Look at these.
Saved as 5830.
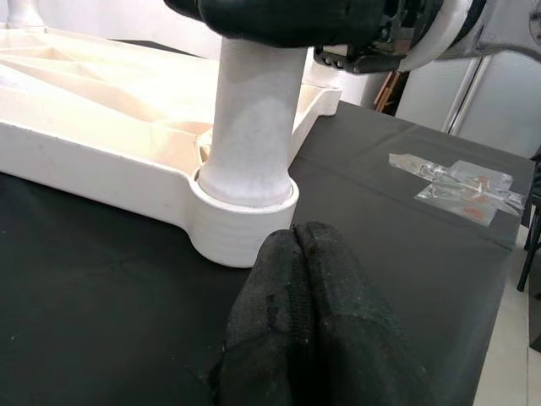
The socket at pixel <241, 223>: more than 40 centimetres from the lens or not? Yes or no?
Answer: no
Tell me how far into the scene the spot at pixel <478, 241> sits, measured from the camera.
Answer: 27.0 centimetres
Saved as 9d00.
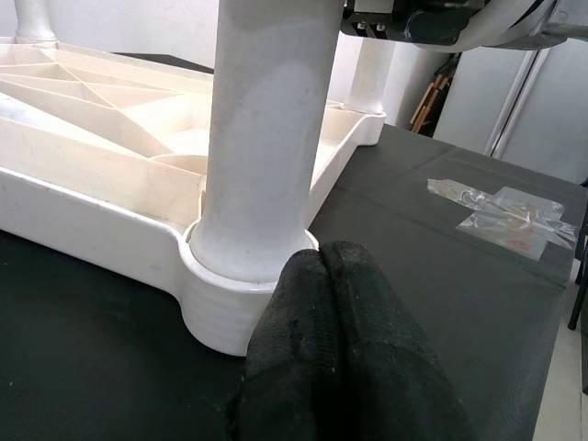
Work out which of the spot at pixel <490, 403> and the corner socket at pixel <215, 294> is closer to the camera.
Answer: the corner socket at pixel <215, 294>
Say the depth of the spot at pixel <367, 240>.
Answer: 28.0 centimetres
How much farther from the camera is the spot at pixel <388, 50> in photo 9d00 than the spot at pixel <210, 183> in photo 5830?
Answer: 26.5 centimetres
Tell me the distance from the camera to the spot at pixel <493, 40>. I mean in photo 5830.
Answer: 17.8 centimetres
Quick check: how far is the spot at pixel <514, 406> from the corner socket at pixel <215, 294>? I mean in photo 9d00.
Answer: 14.0 centimetres
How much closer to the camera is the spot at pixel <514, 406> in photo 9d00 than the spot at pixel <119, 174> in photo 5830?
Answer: 4.5 centimetres
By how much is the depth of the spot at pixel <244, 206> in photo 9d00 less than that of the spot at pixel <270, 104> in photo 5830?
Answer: 2.2 centimetres
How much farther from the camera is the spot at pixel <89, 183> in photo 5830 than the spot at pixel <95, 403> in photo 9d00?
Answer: 8.1 centimetres
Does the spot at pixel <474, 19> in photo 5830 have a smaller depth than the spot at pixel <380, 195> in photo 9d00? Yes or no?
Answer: yes
